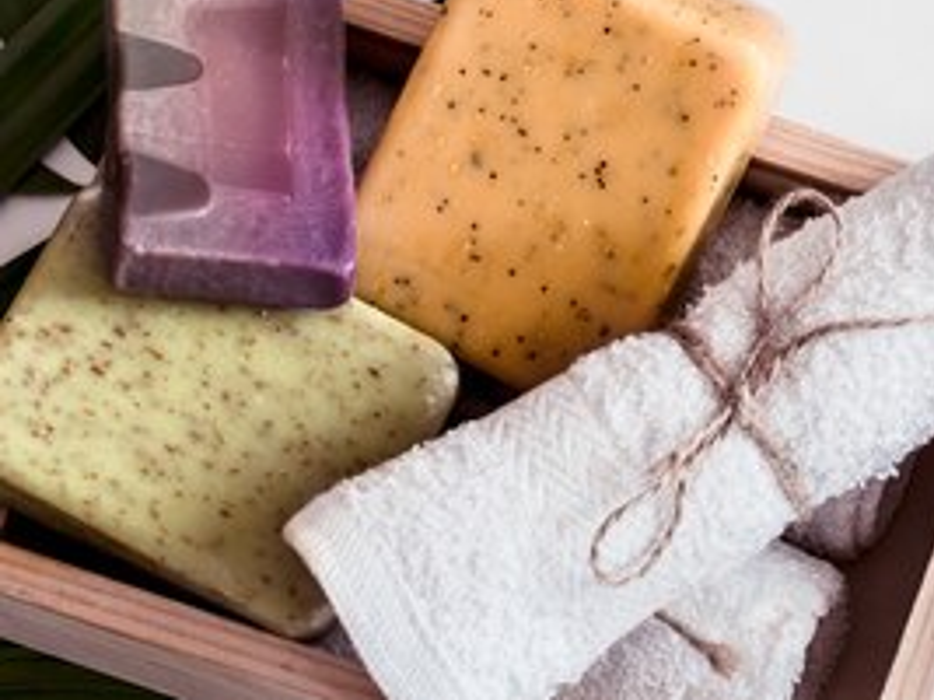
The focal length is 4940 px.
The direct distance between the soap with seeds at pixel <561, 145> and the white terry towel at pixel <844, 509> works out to 89 millimeters.
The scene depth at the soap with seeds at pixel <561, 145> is 929 millimeters.
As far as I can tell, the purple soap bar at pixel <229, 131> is 916 millimeters from the camera.
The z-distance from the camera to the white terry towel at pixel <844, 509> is 944 millimeters.
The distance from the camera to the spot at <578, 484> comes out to 896 millimeters.
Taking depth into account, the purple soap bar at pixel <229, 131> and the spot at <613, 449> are 95 millimeters apart.
